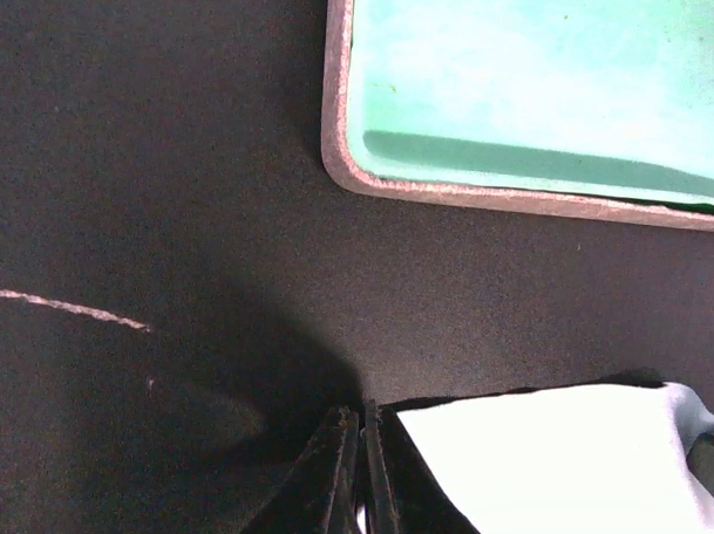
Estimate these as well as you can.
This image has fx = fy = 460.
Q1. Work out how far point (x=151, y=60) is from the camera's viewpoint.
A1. 81mm

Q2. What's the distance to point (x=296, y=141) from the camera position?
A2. 91mm

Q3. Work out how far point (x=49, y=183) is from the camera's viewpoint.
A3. 77mm

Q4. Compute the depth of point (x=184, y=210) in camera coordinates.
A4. 85mm

